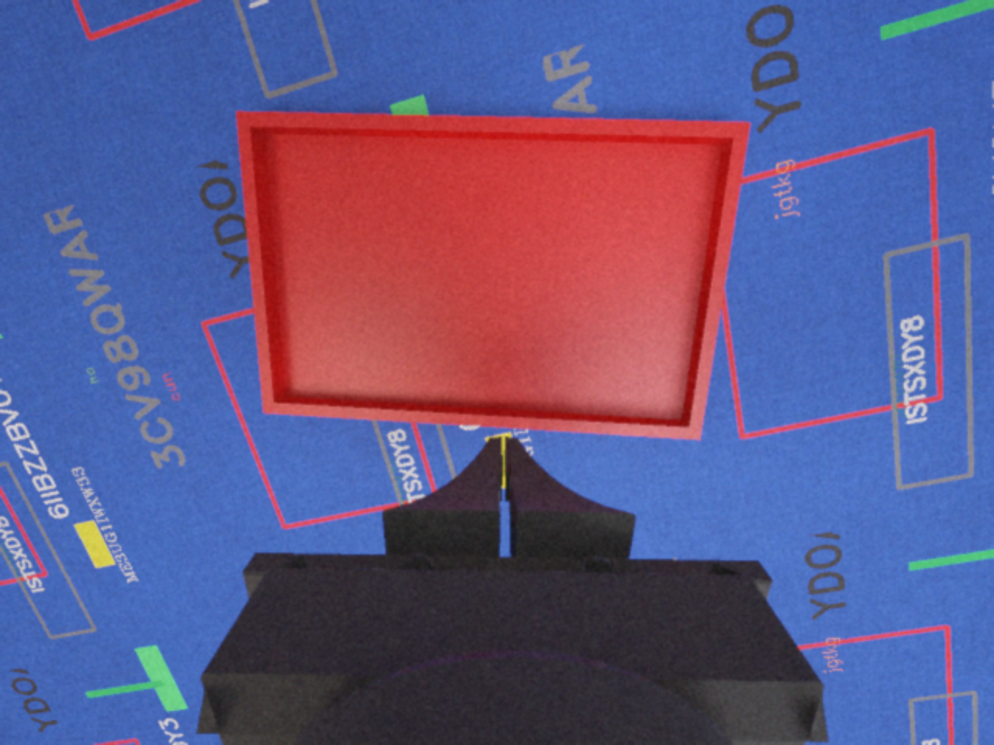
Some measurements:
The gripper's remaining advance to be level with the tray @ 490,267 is 4 cm.
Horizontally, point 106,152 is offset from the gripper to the left.
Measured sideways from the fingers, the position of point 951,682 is 20 cm right.
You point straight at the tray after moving 0 cm left and 5 cm up.
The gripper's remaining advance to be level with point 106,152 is 6 cm.
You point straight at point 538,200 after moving 1 cm right and 8 cm up.
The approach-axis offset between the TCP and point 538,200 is 4 cm.
